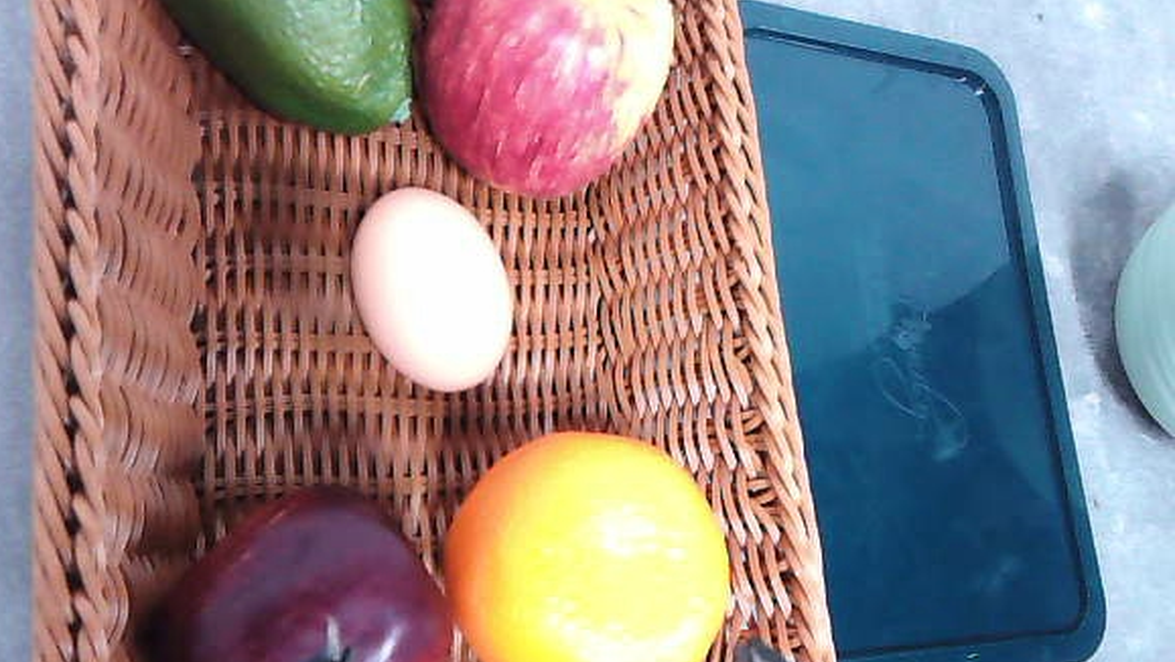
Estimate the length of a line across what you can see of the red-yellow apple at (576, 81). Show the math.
Actual size ≈ 7.2 cm
Edges: (419, 81), (666, 81)
Size in the image = 666 - 419 = 247 px
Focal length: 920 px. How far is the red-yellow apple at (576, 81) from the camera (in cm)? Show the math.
Depth = focal length × actual size / size in the image = 920 × 7.2 / 247 = 26.8 cm
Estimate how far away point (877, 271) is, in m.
0.382
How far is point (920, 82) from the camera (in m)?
0.412
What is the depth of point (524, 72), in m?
0.250
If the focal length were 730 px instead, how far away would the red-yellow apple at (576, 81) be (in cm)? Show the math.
Depth = focal length × actual size / size in the image = 730 × 7.2 / 247 = 21.3 cm
